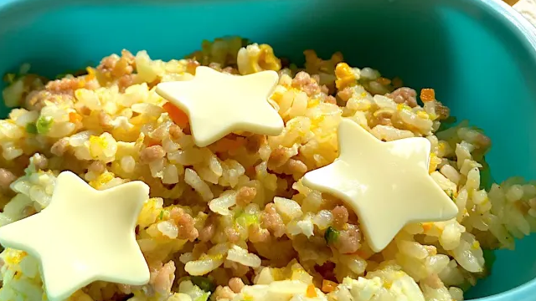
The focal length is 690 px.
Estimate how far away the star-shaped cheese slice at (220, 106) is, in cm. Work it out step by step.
Edges: (158, 94), (278, 75)
Actual span ≈ 2.8 cm
Span in pixels = √((278 − 158)² + (94 − 75)²) = 121 px
Depth = focal length × actual span ÷ span in pixels = 690 × 2.8 ÷ 121 = 16.0 cm
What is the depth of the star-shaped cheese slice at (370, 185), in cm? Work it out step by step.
Edges: (342, 118), (448, 220)
Actual span ≈ 3.2 cm
Span in pixels = √((448 − 342)² + (220 − 118)²) = 147 px
Depth = focal length × actual span ÷ span in pixels = 690 × 3.2 ÷ 147 = 15.0 cm
